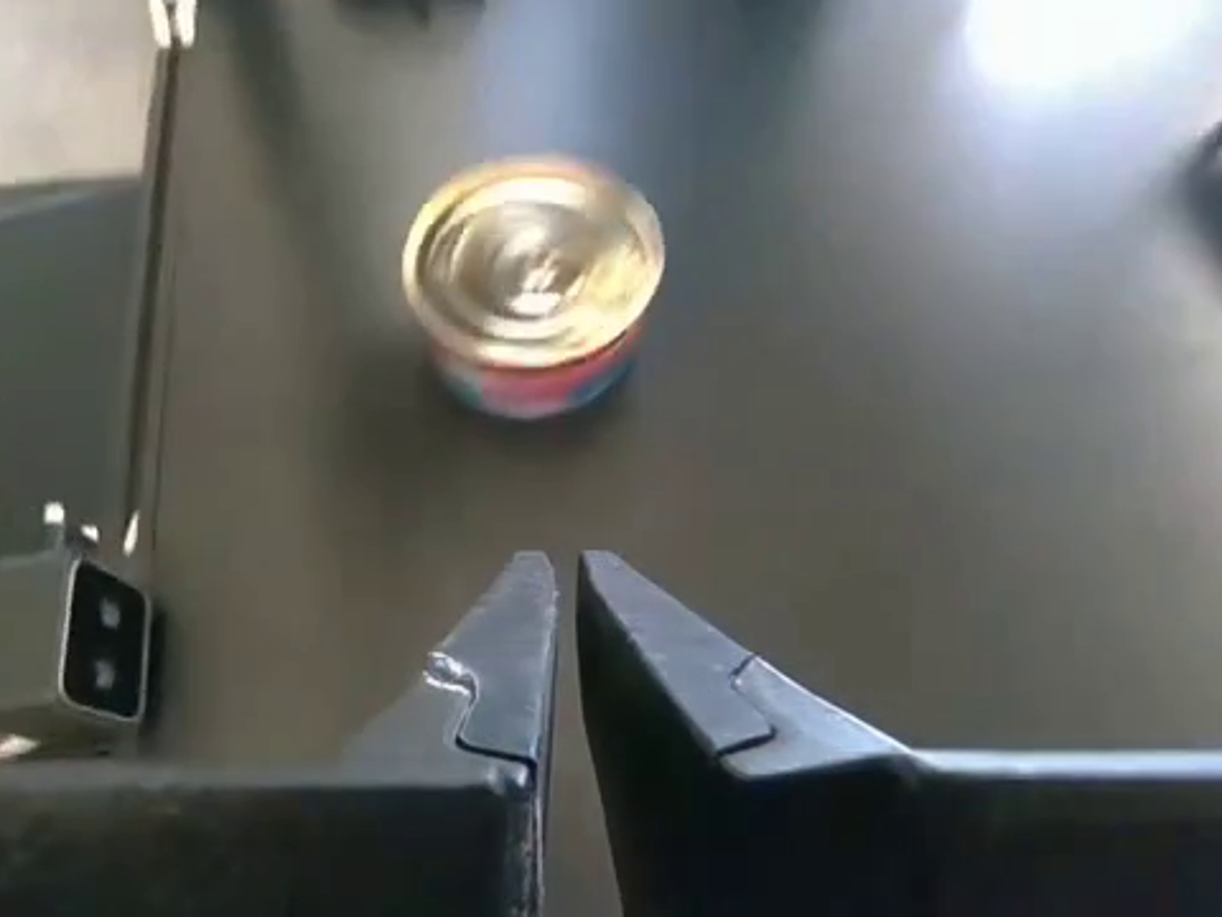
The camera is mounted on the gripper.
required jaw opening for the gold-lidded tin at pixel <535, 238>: 8 cm
